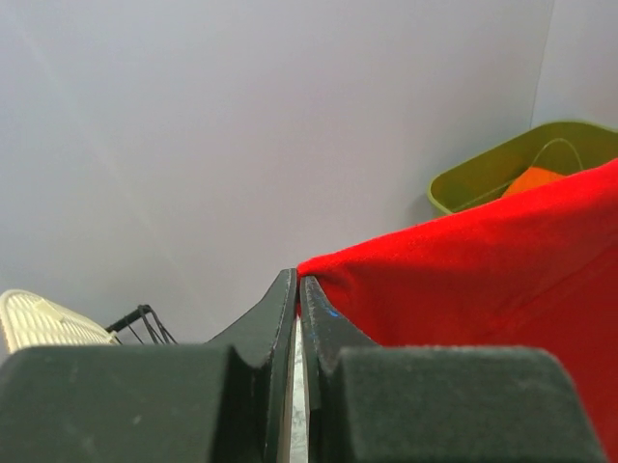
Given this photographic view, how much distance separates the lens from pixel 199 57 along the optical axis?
467mm

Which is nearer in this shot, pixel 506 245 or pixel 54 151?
pixel 506 245

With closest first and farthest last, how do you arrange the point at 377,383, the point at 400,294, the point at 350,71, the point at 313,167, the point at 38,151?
the point at 377,383 → the point at 400,294 → the point at 38,151 → the point at 350,71 → the point at 313,167

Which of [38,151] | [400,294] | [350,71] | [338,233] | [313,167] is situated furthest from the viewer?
[338,233]

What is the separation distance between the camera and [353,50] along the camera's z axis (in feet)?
1.84

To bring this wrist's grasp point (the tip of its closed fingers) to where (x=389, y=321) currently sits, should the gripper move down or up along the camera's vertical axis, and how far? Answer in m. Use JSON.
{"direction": "down", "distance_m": 0.020}

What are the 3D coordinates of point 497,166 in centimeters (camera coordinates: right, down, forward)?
(41.7, -14.6, 79.8)

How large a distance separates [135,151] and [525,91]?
77.1 centimetres

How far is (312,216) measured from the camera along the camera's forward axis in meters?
0.68

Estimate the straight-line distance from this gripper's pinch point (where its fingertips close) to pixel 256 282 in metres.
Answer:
0.56

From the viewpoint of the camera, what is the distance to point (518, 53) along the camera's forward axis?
0.72 metres

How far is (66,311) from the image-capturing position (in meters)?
0.45

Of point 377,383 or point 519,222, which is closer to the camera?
point 377,383

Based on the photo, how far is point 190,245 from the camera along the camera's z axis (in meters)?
0.59

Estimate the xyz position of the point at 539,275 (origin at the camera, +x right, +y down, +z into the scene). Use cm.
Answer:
(11.3, 1.9, 17.7)

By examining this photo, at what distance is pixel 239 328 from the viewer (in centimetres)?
8.9

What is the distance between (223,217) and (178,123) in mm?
161

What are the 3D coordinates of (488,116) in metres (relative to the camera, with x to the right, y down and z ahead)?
(0.383, -0.244, 0.770)

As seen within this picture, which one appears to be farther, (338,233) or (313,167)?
(338,233)

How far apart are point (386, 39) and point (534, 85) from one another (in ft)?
1.37

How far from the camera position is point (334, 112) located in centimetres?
59.7

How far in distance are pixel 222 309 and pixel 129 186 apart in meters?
0.29

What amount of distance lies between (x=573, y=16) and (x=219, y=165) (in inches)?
27.30

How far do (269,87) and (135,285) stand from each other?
36.0 centimetres

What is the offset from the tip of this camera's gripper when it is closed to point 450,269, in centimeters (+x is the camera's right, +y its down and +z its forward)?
(6.6, -0.3, 1.5)

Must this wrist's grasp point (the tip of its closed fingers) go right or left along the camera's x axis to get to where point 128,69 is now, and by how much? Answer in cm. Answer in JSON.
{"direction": "left", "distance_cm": 20.0}

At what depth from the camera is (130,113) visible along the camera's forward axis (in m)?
0.46
